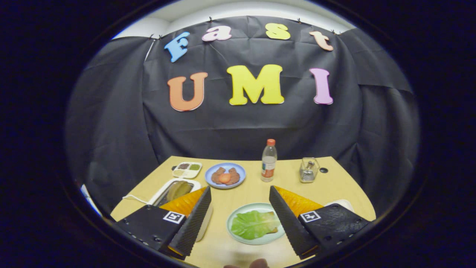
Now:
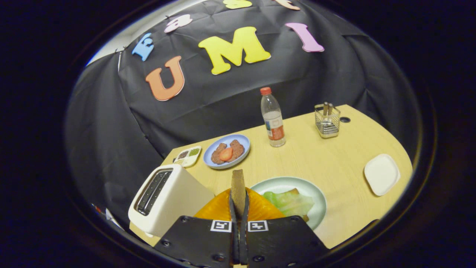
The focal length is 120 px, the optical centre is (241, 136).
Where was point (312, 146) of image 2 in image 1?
[290, 186]
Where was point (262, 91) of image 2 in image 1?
[268, 142]
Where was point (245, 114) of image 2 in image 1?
[246, 148]
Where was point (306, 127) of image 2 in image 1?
[291, 172]
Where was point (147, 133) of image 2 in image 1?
[151, 132]
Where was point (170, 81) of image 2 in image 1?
[189, 94]
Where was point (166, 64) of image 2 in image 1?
[192, 76]
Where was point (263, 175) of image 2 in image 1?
[249, 200]
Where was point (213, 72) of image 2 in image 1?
[231, 102]
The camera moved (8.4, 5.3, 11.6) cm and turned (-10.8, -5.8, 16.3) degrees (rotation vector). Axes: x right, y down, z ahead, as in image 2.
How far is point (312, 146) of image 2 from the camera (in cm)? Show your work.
Match in image 1: (290, 186)
Lens distortion: too large to triangulate
Estimated depth ≈ 35.6 cm
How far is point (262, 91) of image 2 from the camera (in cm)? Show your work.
Match in image 1: (268, 142)
Lens distortion: too large to triangulate
Estimated depth ≈ 33.4 cm
